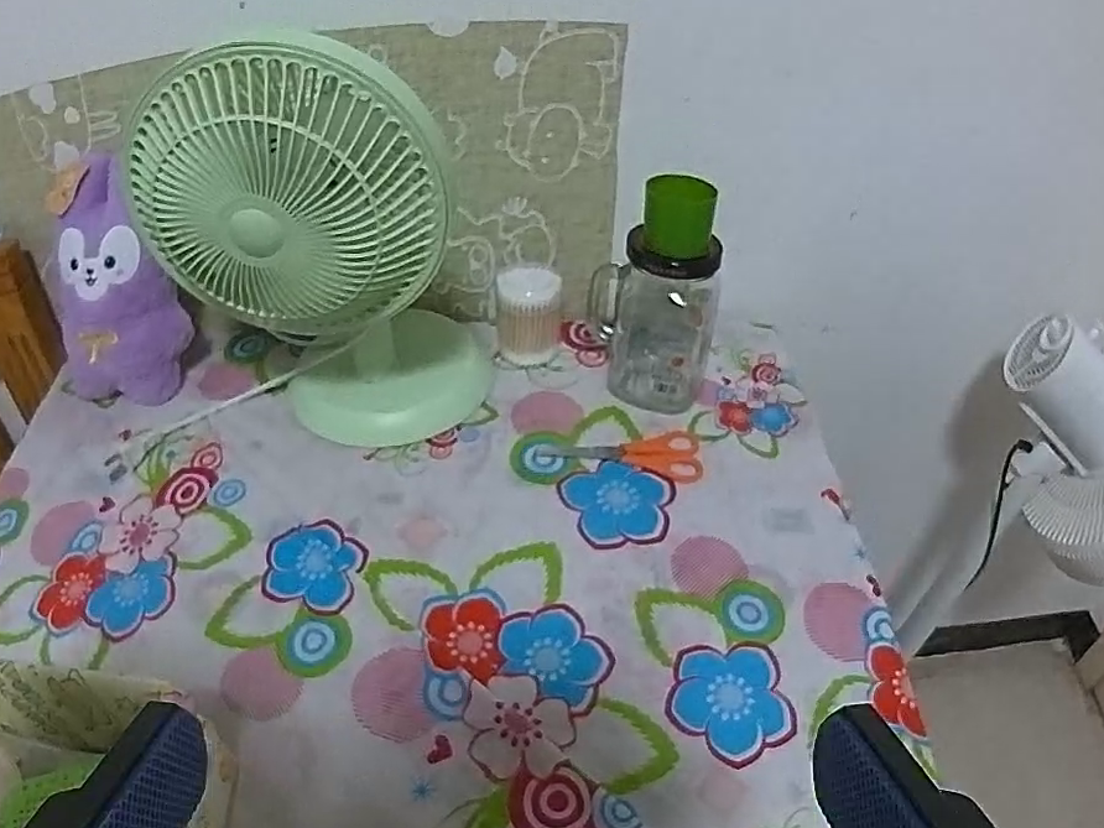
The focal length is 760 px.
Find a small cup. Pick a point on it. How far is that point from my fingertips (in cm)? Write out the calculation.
Where the fingertips would meet: pixel (513, 709), depth ≈ 12.9 cm
Small cup: pixel (524, 290), depth ≈ 61.5 cm
Forward = object depth - fingertip depth = 61.5 - 12.9 = 48.6 cm
Right of the fingertips ≈ 1.3 cm
Down from the fingertips ≈ -20.9 cm
Total distance = √(forward² + right² + down²) = √(48.6² + 1.3² + (-20.9)²) = 52.9 cm
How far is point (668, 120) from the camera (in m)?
0.57
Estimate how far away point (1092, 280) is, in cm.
66.1
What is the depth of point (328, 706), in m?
0.44
